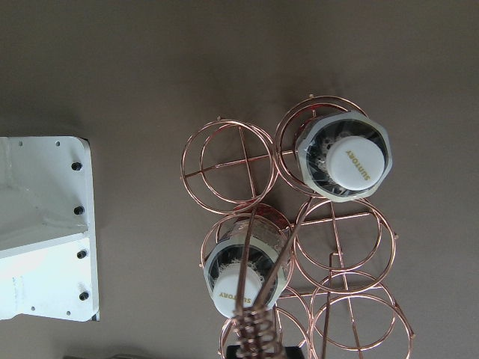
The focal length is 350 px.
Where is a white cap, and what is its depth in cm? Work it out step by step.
Pixel: (355, 160)
Edge pixels: (326, 163), (384, 163)
Span in the image = 384 - 326 = 58 px
Actual span ~ 3.1 cm
Depth = focal length * actual span / span in the image = 350 * 3.1 / 58 = 18.7 cm
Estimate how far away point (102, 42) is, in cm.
45.0
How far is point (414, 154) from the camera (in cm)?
38.6
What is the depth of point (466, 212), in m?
0.382
